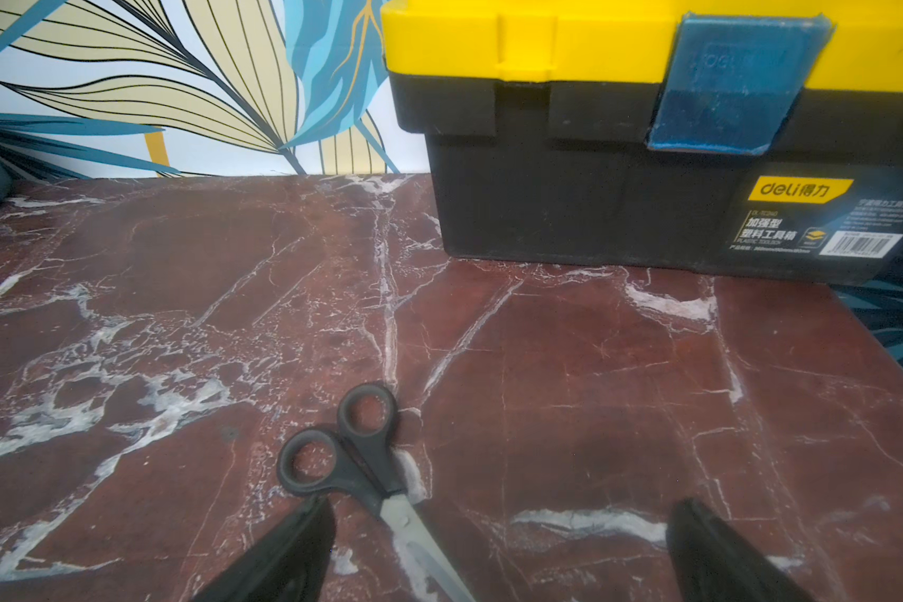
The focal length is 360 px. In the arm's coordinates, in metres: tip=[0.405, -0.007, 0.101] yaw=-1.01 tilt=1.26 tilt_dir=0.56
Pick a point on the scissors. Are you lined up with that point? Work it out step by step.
Scissors: at (368, 478)
Going straight down, the gripper lands at: (499, 588)
Gap right in the image ≈ -0.066 m
Gap up in the image ≈ 0.040 m
Image right, in the arm's axes = (cos(yaw), sin(yaw)) = (cos(-1.01), sin(-1.01)) = (0.532, -0.847)
Image up, in the arm's axes = (-sin(yaw), cos(yaw)) = (0.847, 0.532)
Move = gap right * image right + gap up * image up = -0.066 * (0.532, -0.847) + 0.040 * (0.847, 0.532) = (-0.001, 0.077) m
New position = tip + move = (0.405, -0.007) + (-0.001, 0.077) = (0.404, 0.070) m
Length of the move = sqrt((-0.001)^2 + 0.077^2) = 0.077 m
Lined up (within 0.02 m)? 0.077 >= 0.02, so no
